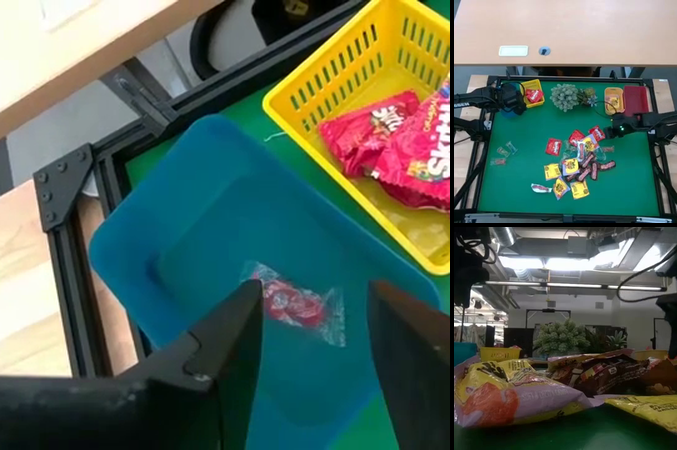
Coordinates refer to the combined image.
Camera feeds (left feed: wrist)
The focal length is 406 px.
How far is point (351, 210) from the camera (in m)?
0.29
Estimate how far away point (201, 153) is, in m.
0.28
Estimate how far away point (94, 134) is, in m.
1.41
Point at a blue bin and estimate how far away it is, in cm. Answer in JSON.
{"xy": [196, 237], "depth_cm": 31.5}
